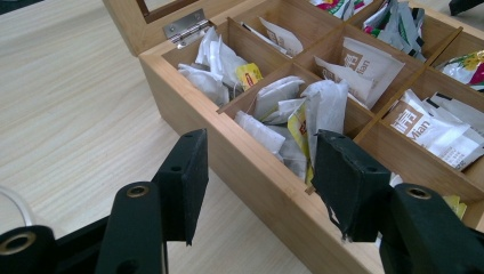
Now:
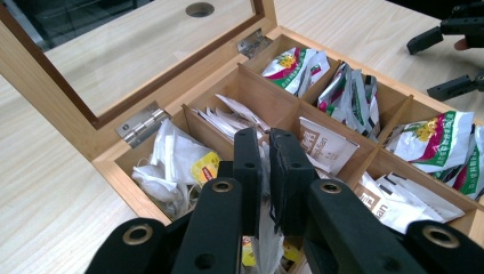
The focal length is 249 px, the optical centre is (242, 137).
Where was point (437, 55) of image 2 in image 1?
[480, 18]
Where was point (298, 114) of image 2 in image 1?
[342, 35]
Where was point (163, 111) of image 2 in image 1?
[208, 21]
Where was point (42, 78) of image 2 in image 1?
out of view
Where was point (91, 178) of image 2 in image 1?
[126, 96]
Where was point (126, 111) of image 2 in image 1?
[174, 11]
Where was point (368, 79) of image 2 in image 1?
[414, 12]
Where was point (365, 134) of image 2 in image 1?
[412, 53]
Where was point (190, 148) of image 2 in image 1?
[233, 56]
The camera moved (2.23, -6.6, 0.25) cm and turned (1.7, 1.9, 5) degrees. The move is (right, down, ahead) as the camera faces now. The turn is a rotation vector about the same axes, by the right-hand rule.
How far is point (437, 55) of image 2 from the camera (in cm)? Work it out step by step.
Match in image 1: (480, 18)
Lens distortion: small
Corrected for the turn = (480, 18) rotated by (-1.7, -1.9, -5) degrees = (451, 11)
Disparity in y = 11 - 55 = -44 px
Pixels from centre = 11 - 137 = -126 px
Depth = (focal length · move down - pixels from centre · move ahead) / disparity = (249 · (-6.6) - (-126) · 0.25) / (-44) = (-1643.4 - (-31.5)) / (-44) = -1611.9 / (-44) = 36.6 cm
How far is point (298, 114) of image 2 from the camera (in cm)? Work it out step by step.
Match in image 1: (342, 35)
Lens distortion: small
Corrected for the turn = (342, 35) rotated by (-1.7, -1.9, -5) degrees = (323, 37)
Disparity in y = 37 - 114 = -77 px
Pixels from centre = 37 - 137 = -100 px
Depth = (focal length · move down - pixels from centre · move ahead) / disparity = (249 · (-6.6) - (-100) · 0.25) / (-77) = (-1643.4 - (-25)) / (-77) = -1618.4 / (-77) = 21.0 cm
